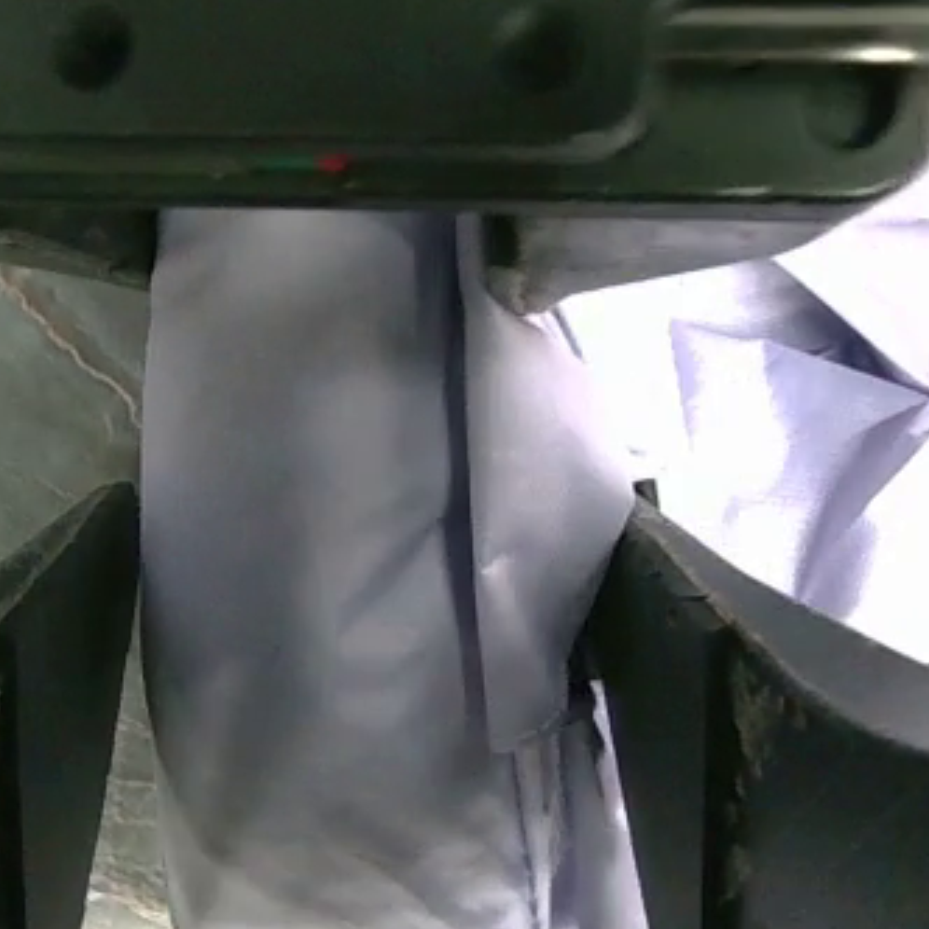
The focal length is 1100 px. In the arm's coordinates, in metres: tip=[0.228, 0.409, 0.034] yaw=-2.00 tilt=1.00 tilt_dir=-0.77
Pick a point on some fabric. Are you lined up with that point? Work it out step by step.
Fabric: pixel (899, 412)
Going straight down, the gripper lands at: (360, 517)
Gap right in the picture ≈ 0.086 m
Gap up in the picture ≈ 0.014 m
Picture right, in the arm's axes = (cos(yaw), sin(yaw)) = (cos(-2.00), sin(-2.00)) = (-0.416, -0.909)
Picture up, in the arm's axes = (-sin(yaw), cos(yaw)) = (0.909, -0.416)
Move = gap right × picture right + gap up × picture up = 0.086 × (-0.416, -0.909) + 0.014 × (0.909, -0.416) = (-0.023, -0.084) m
New position = tip + move = (0.228, 0.409) + (-0.023, -0.084) = (0.205, 0.325) m
Length of the move = √((-0.023)² + (-0.084)²) = 0.087 m
Lined up (within 0.02 m)? 0.087 ≥ 0.02, so no
